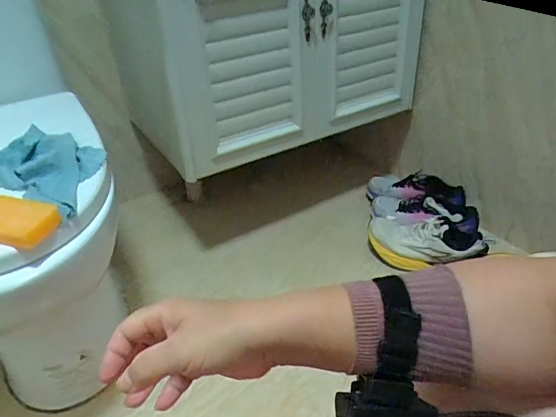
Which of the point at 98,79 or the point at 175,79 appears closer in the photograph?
the point at 175,79

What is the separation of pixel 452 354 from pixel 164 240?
3.220ft

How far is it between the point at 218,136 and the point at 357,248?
0.496 m

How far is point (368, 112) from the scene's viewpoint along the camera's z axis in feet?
3.554

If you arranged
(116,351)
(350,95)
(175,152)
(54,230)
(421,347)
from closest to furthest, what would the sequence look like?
1. (421,347)
2. (116,351)
3. (54,230)
4. (175,152)
5. (350,95)

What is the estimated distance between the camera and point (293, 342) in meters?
0.317

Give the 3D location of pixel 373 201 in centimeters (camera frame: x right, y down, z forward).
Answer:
(26.2, -1.8, 120.5)

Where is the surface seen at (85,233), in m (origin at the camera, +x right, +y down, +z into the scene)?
(-0.268, 0.035, 0.617)

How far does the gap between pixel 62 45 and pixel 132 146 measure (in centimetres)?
30.7

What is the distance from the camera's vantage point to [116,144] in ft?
4.205

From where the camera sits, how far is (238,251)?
118.2cm

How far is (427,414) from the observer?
318 mm

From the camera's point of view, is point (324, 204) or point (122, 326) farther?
point (324, 204)

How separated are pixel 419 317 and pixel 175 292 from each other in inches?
35.17

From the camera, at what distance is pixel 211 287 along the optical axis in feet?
3.801

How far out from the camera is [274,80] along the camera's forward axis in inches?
36.07

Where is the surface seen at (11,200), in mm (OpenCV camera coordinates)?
(-343, -10, 570)

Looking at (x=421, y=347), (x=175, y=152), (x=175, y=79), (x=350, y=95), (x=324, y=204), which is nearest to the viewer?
(x=421, y=347)

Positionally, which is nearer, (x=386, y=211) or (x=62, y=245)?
(x=62, y=245)

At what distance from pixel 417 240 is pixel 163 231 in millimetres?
665

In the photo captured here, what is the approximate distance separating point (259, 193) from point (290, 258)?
0.195 m

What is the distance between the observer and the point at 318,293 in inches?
12.94

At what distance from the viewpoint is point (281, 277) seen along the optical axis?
1.201 m
